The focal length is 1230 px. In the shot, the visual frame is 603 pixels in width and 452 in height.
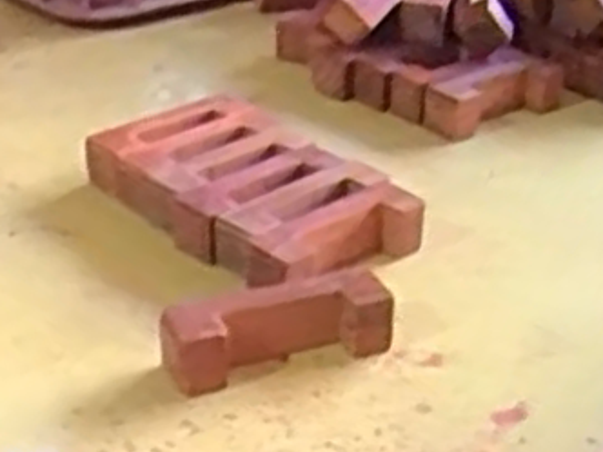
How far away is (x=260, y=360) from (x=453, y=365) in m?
0.067

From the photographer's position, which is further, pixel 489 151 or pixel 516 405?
pixel 489 151

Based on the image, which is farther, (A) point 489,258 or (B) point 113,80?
(B) point 113,80

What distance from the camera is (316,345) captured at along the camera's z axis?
1.393ft

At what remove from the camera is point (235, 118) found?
548 millimetres

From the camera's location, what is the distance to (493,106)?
605 mm

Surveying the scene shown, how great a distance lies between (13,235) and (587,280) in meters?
0.229

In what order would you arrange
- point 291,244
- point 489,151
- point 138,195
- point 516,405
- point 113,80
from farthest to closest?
point 113,80 > point 489,151 > point 138,195 > point 291,244 > point 516,405

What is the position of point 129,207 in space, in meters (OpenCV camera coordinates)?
(-0.071, -0.007, 0.516)

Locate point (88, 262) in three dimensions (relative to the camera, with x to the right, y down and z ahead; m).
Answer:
(-0.083, 0.014, 0.487)

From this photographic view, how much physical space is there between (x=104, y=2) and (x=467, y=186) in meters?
0.268

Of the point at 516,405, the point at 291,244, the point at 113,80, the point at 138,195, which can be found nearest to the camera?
the point at 516,405

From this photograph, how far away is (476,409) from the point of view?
0.400 metres

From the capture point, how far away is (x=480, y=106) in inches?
23.46

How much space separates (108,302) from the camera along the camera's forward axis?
457 mm

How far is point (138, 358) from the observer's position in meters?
0.421

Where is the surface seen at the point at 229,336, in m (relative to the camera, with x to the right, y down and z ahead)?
(-0.023, 0.036, 0.407)

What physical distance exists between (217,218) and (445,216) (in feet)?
0.345

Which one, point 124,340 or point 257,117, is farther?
point 257,117

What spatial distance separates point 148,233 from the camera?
0.504 metres

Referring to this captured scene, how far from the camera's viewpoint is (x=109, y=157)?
516mm

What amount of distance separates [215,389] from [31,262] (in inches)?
4.55
